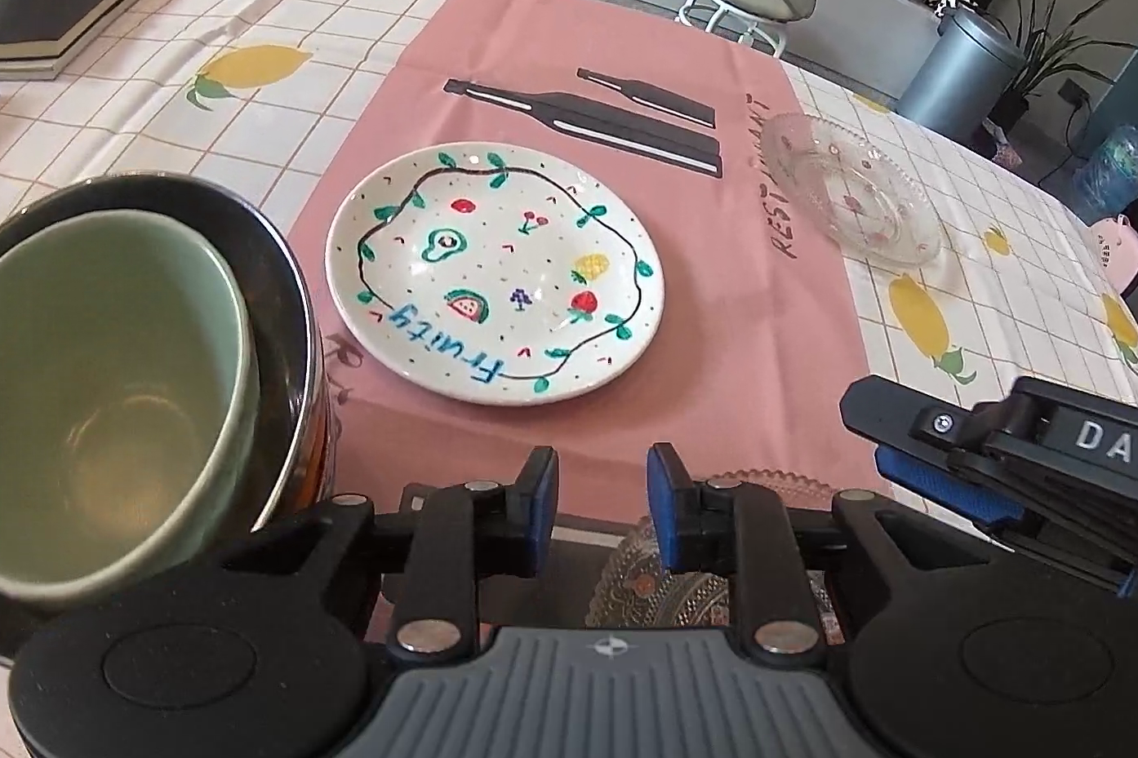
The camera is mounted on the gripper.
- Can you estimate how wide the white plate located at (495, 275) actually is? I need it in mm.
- The white plate located at (495, 275): about 143 mm.
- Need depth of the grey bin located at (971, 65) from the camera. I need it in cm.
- That's 131.6 cm.
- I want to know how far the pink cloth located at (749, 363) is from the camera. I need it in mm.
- Around 272 mm.
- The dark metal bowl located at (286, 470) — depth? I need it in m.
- I'd say 0.097 m.
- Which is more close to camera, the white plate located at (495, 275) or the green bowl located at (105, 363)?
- The green bowl is nearer.
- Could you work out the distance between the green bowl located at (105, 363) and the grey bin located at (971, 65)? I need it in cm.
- About 175.9 cm apart.
